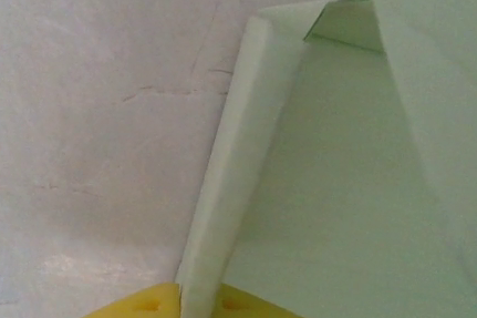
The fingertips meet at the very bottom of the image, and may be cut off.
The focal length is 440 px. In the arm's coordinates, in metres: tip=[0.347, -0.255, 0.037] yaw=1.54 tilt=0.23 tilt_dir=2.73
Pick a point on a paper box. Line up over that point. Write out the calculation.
Paper box: at (333, 208)
Spot straight below the gripper: (179, 263)
Error right in the image ≈ 0.038 m
Error up in the image ≈ 0.014 m
Image right, in the arm's axes = (cos(yaw), sin(yaw)) = (cos(1.54), sin(1.54)) = (0.031, 1.000)
Image up, in the arm's axes = (-sin(yaw), cos(yaw)) = (-1.000, 0.031)
Move = error right · image right + error up · image up = 0.038 · (0.031, 1.000) + 0.014 · (-1.000, 0.031) = (-0.013, 0.038) m
Goal = tip + move = (0.347, -0.255) + (-0.013, 0.038) = (0.334, -0.217) m
Distance to move = √((-0.013)² + 0.038²) = 0.040 m
Lined up before the move (within 0.02 m)? 0.040 ≥ 0.02, so no
